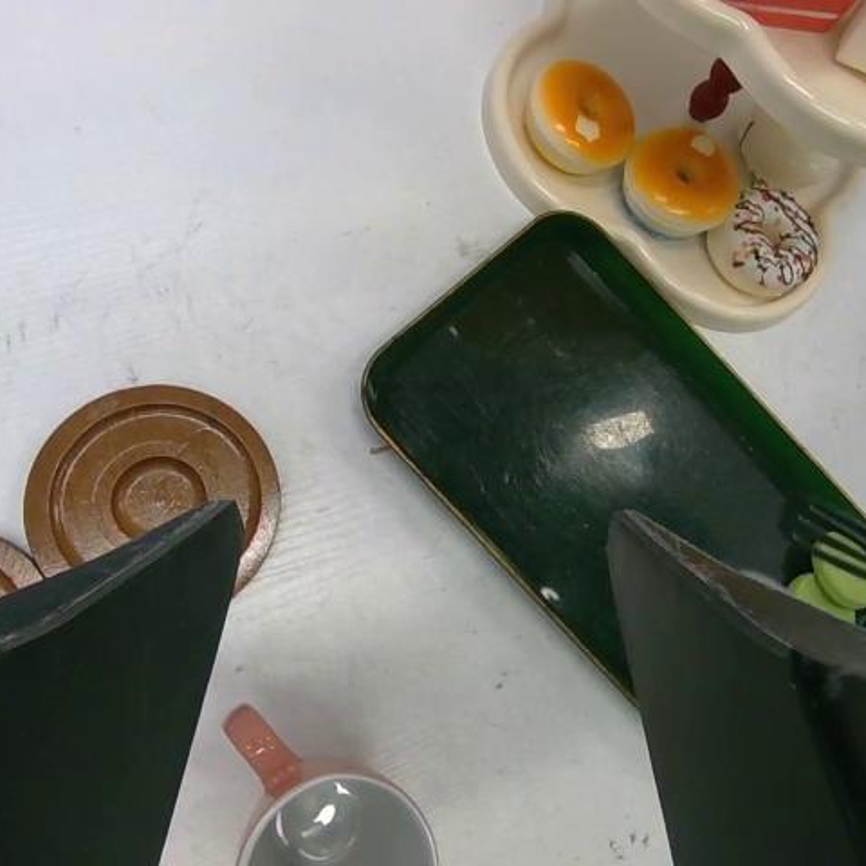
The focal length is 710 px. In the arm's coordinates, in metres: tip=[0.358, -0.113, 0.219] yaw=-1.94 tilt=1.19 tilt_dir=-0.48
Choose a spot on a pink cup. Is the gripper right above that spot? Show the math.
Pink cup: pixel (327, 812)
Spot straight below the gripper: (320, 591)
Gap right in the picture ≈ 0.005 m
Gap up in the picture ≈ -0.090 m
Picture right, in the arm's axes = (cos(yaw), sin(yaw)) = (cos(-1.94), sin(-1.94)) = (-0.361, -0.933)
Picture up, in the arm's axes = (-sin(yaw), cos(yaw)) = (0.933, -0.361)
Move = gap right * picture right + gap up * picture up = 0.005 * (-0.361, -0.933) + (-0.090) * (0.933, -0.361) = (-0.086, 0.028) m
Target = tip + move = (0.358, -0.113) + (-0.086, 0.028) = (0.272, -0.085) m
Length of the move = sqrt((-0.086)^2 + 0.028^2) = 0.090 m
Lined up (within 0.02 m)? 0.090 >= 0.02, so no
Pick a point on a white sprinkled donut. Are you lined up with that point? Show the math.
White sprinkled donut: pixel (764, 248)
Spot straight below the gripper: (320, 591)
Gap right in the picture ≈ 0.243 m
Gap up in the picture ≈ 0.204 m
Picture right, in the arm's axes = (cos(yaw), sin(yaw)) = (cos(-1.94), sin(-1.94)) = (-0.361, -0.933)
Picture up, in the arm's axes = (-sin(yaw), cos(yaw)) = (0.933, -0.361)
Move = gap right * picture right + gap up * picture up = 0.243 * (-0.361, -0.933) + 0.204 * (0.933, -0.361) = (0.103, -0.300) m
Target = tip + move = (0.358, -0.113) + (0.103, -0.300) = (0.461, -0.413) m
Length of the move = sqrt(0.103^2 + (-0.300)^2) = 0.317 m
Lined up (within 0.02 m)? 0.317 >= 0.02, so no
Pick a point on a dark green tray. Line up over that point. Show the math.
Dark green tray: pixel (551, 396)
Spot straight below the gripper: (320, 591)
Gap right in the picture ≈ 0.119 m
Gap up in the picture ≈ 0.110 m
Picture right, in the arm's axes = (cos(yaw), sin(yaw)) = (cos(-1.94), sin(-1.94)) = (-0.361, -0.933)
Picture up, in the arm's axes = (-sin(yaw), cos(yaw)) = (0.933, -0.361)
Move = gap right * picture right + gap up * picture up = 0.119 * (-0.361, -0.933) + 0.110 * (0.933, -0.361) = (0.060, -0.151) m
Target = tip + move = (0.358, -0.113) + (0.060, -0.151) = (0.418, -0.264) m
Length of the move = sqrt(0.060^2 + (-0.151)^2) = 0.162 m
Already lined up (within 0.02 m)? 0.162 >= 0.02, so no
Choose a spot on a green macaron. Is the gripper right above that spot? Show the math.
Green macaron: pixel (848, 590)
Spot straight below the gripper: (320, 591)
Gap right in the picture ≈ 0.291 m
Gap up in the picture ≈ 0.009 m
Picture right, in the arm's axes = (cos(yaw), sin(yaw)) = (cos(-1.94), sin(-1.94)) = (-0.361, -0.933)
Picture up, in the arm's axes = (-sin(yaw), cos(yaw)) = (0.933, -0.361)
Move = gap right * picture right + gap up * picture up = 0.291 * (-0.361, -0.933) + 0.009 * (0.933, -0.361) = (-0.097, -0.275) m
Target = tip + move = (0.358, -0.113) + (-0.097, -0.275) = (0.261, -0.388) m
Length of the move = sqrt((-0.097)^2 + (-0.275)^2) = 0.292 m
Lined up (within 0.02 m)? 0.292 >= 0.02, so no
